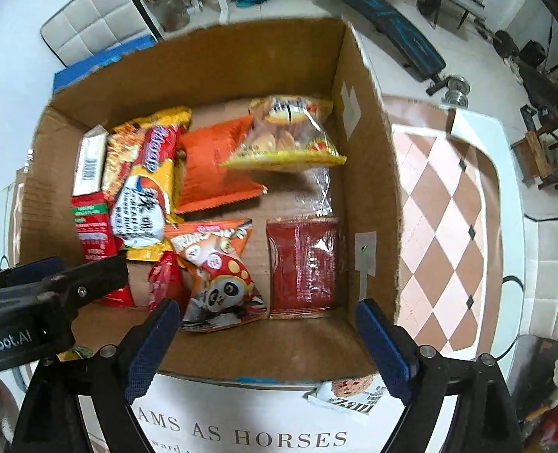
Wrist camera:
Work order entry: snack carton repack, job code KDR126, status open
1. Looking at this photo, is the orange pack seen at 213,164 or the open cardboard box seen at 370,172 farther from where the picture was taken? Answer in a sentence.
The orange pack is further away.
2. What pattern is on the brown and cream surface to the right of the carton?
A diamond (argyle) pattern
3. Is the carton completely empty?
No, there are several colorful packets inside it.
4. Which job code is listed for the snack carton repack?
KDR126
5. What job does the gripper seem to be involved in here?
It seems to be putting packaged snacks into a box or taking them out.
